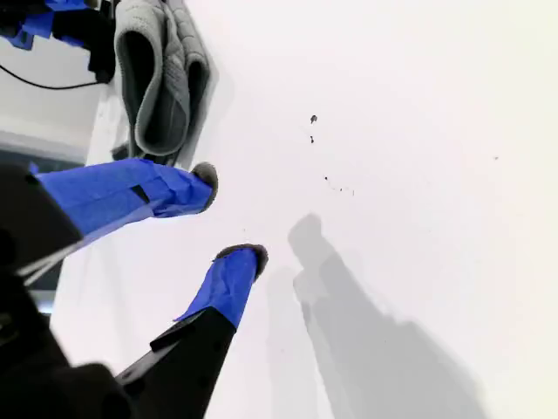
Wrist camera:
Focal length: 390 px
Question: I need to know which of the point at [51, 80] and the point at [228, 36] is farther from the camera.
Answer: The point at [51, 80].

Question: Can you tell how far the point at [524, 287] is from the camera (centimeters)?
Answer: 8.7 cm.

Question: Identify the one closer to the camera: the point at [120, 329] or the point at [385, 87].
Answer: The point at [385, 87].

